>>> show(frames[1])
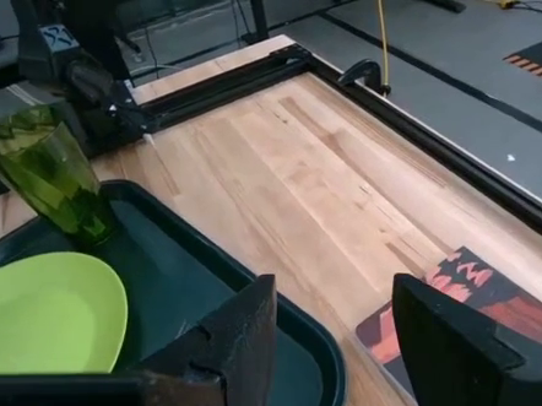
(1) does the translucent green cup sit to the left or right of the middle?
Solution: Left
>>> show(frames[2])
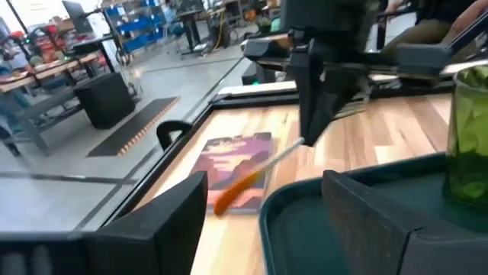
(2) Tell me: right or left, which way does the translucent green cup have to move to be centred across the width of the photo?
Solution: Left
